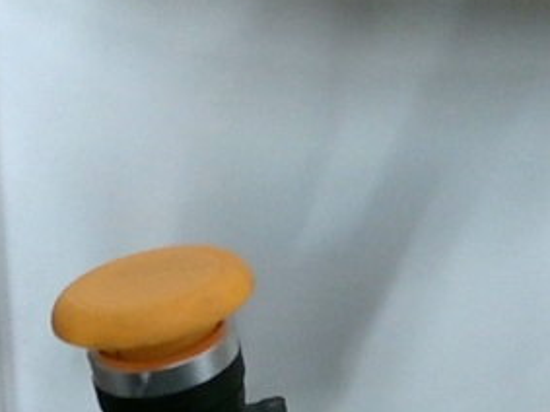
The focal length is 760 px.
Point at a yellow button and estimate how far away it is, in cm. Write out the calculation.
Location: (144, 308)
Endpoints: (56, 332), (254, 282)
Size in the image = sqrt((254 - 56)^2 + (332 - 282)^2) = 204 px
Physical size: about 4.0 cm
Depth = focal length * physical size / size in the image = 760 * 4.0 / 204 = 14.9 cm
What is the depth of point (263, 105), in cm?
18.7
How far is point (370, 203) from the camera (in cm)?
19.4
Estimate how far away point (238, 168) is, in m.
0.193
